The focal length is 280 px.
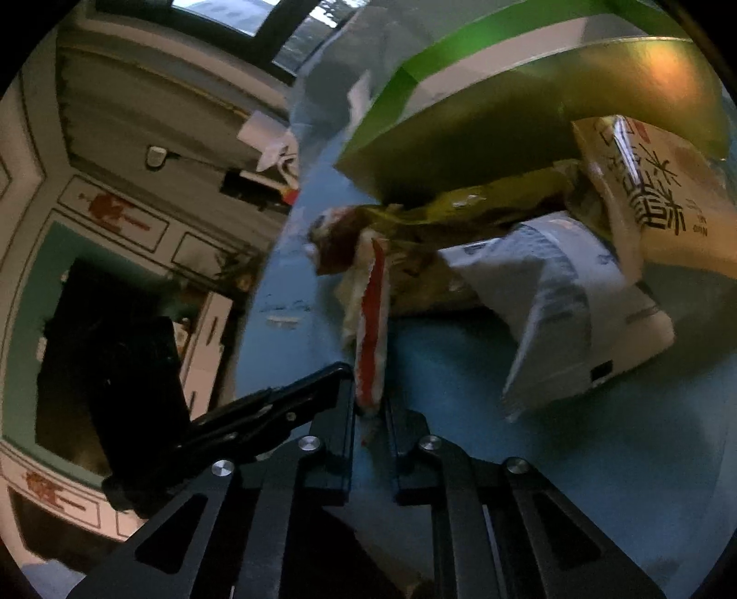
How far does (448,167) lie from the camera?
0.499 feet

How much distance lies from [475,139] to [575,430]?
0.14 m

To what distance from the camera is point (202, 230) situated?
209.5 cm

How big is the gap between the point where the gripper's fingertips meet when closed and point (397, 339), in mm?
49

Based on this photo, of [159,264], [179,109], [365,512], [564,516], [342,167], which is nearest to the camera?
[564,516]

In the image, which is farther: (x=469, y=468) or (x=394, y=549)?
(x=394, y=549)

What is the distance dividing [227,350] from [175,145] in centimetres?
151.4

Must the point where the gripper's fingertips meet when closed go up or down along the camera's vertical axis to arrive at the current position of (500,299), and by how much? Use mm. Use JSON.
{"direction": "up", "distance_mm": 42}

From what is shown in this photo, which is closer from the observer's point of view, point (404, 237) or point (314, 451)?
point (314, 451)

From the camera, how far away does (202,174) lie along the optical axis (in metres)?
1.47

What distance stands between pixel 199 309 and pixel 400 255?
233.4cm

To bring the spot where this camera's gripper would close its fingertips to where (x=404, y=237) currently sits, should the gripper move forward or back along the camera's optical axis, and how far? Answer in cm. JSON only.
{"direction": "forward", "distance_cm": 2.2}

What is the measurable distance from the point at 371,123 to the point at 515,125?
15.5cm

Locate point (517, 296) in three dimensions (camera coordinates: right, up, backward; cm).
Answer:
(4.7, 0.6, -7.9)

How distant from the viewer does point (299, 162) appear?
65.6cm

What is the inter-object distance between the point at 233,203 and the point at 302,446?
2.08 m

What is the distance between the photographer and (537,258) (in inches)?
2.80

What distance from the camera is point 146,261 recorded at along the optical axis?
1800 millimetres

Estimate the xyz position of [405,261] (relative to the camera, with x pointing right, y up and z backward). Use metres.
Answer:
(0.022, 0.030, -0.154)

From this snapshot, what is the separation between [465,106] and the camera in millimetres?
105

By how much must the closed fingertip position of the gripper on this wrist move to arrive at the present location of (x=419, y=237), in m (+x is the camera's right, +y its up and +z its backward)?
(0.027, 0.077, -0.016)

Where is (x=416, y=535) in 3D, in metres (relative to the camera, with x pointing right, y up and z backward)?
(0.024, -0.104, -0.104)

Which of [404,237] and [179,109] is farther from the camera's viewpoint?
[179,109]

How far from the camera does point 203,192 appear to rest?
165.6 cm

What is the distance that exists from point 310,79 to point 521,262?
760mm

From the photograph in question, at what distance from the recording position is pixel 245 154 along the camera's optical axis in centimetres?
126.3

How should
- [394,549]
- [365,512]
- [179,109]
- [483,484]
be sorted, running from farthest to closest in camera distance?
[179,109] → [365,512] → [394,549] → [483,484]
